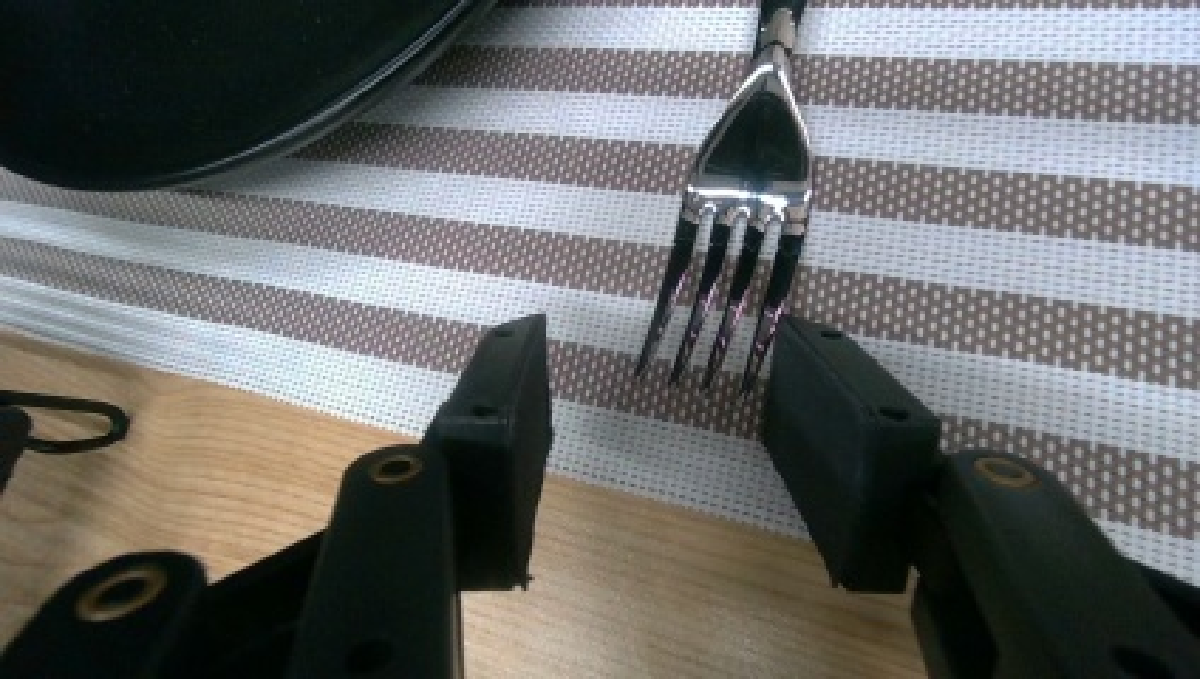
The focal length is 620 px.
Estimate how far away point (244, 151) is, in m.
0.124
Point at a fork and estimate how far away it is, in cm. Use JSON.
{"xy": [748, 188], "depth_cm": 11.6}
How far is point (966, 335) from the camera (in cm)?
10.5
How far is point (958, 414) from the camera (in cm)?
10.2
